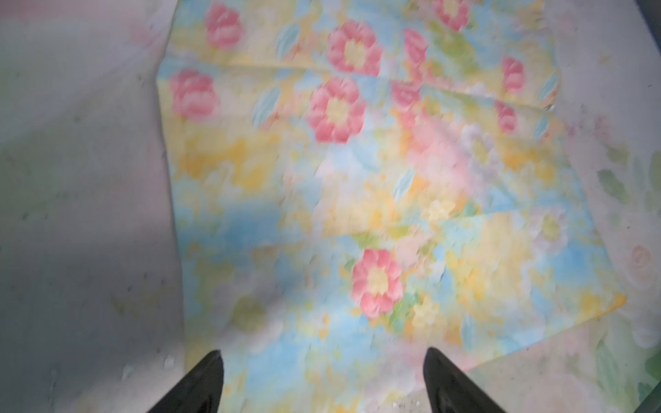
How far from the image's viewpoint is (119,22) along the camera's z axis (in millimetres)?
160

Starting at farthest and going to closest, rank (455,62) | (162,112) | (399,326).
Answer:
(455,62) → (399,326) → (162,112)

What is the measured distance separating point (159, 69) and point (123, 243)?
0.375 ft

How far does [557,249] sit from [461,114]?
6.32 inches

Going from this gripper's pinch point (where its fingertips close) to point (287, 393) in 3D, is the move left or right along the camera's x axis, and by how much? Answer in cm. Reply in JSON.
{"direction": "left", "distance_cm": 2.4}

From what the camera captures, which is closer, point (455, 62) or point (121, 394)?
point (121, 394)

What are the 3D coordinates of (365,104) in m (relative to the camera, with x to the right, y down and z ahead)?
(0.036, -0.094, 0.197)

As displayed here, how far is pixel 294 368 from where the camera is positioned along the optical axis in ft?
0.532

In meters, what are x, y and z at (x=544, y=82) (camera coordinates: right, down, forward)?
(0.243, -0.144, 0.255)

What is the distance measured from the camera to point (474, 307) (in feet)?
0.663

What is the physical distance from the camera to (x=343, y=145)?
188 millimetres

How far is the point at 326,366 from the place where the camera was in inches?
6.59

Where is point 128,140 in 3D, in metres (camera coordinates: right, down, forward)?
(-0.128, -0.051, 0.153)

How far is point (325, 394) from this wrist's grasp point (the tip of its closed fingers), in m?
0.095

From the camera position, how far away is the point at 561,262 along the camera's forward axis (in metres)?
0.233

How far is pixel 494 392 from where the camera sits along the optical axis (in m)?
0.197

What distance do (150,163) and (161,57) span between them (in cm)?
7.3

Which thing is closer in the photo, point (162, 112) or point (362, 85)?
point (162, 112)

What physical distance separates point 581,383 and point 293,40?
39.5cm

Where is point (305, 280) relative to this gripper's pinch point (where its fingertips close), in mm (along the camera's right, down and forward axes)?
(-12, -11, 76)

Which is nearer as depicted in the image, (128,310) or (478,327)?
(128,310)

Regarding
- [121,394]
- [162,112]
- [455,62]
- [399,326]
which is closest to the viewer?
[121,394]

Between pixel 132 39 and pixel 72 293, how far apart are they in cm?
16.0

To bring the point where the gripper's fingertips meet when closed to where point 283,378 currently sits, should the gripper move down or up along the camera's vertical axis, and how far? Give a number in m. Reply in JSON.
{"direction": "down", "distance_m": 0.050}

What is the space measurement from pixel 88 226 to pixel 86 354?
71mm

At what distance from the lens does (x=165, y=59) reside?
16.4 cm

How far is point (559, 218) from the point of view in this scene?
0.238 metres
